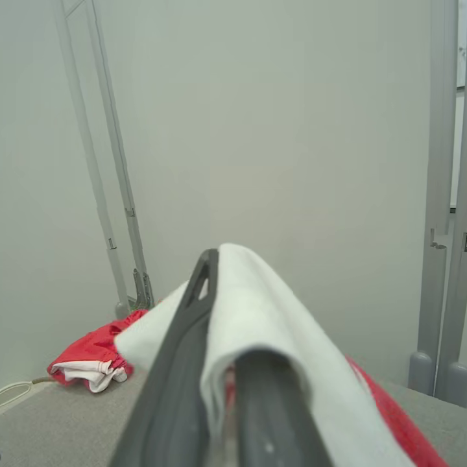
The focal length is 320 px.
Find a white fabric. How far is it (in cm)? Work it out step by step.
Position in the image: (93, 370)
Opposite edges: (64, 376), (126, 376)
Apparent size = 126 - 64 = 62 px
Actual size ≈ 9.3 cm
Depth = focal length × actual size / apparent size = 320 × 9.3 / 62 = 48.0 cm
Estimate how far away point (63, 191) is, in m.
0.90
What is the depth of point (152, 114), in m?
1.00
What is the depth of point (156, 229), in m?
1.17
